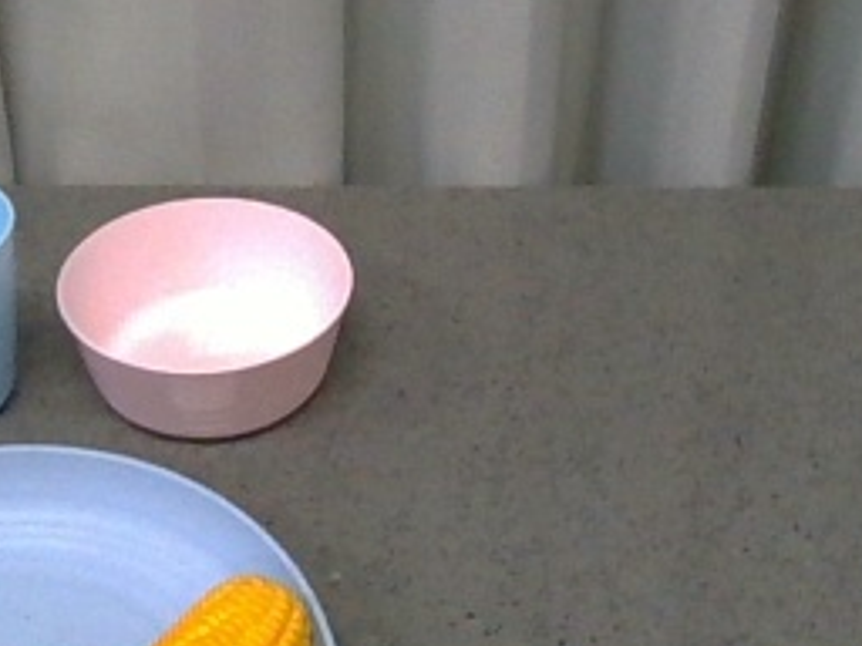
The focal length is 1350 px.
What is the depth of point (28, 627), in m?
0.447
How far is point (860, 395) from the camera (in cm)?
55.4
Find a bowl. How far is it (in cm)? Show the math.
Pixel: (196, 301)
Edges: (65, 319), (338, 319)
Apparent size = 338 - 65 = 273 px
Physical size ≈ 11.3 cm
Depth = focal length × physical size / apparent size = 1350 × 11.3 / 273 = 55.9 cm
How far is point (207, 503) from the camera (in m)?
0.459
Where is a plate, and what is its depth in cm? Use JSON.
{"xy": [55, 560], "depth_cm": 47.1}
